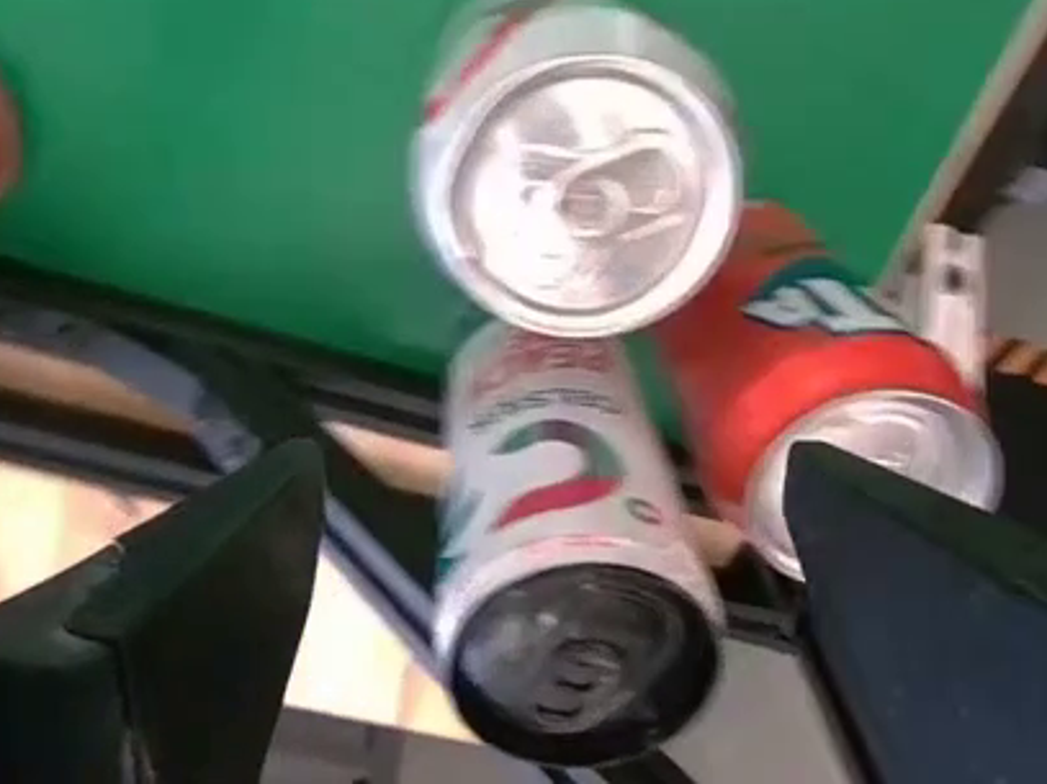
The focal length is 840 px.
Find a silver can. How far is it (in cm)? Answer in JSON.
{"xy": [572, 152], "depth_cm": 15.1}
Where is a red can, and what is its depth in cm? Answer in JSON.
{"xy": [824, 374], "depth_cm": 18.0}
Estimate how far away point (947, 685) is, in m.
0.075
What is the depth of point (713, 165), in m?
0.154
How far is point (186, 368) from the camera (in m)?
0.265
